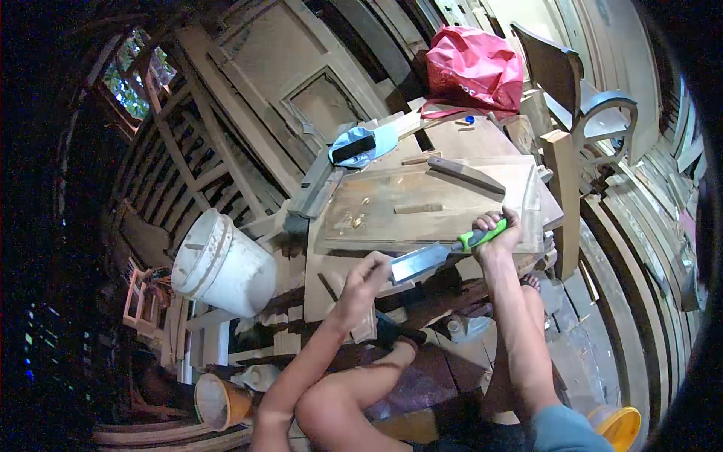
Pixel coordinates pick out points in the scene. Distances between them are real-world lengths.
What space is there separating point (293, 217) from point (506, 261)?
0.694 m

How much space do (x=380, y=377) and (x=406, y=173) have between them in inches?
20.02

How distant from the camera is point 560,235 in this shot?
0.646m

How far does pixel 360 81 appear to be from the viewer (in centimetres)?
85.4

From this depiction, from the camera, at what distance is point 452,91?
0.656m

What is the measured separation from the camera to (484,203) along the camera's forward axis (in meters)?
0.450

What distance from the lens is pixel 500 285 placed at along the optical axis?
303mm

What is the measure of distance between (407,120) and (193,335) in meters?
1.512

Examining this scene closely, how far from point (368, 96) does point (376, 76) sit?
253 mm

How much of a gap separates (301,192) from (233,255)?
1.043 feet

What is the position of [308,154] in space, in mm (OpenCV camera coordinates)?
(-225, -343, 981)

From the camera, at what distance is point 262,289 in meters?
0.692

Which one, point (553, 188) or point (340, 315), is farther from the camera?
point (553, 188)

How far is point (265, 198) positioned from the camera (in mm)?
1183

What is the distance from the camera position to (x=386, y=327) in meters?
0.625

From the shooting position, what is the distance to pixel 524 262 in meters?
0.493

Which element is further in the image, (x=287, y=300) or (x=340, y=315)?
(x=287, y=300)

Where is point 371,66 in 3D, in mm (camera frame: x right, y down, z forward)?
(65, -860, 986)

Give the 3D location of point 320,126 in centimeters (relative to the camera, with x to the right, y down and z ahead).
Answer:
(-17.5, -48.5, 99.3)

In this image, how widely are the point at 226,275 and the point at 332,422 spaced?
0.476 metres
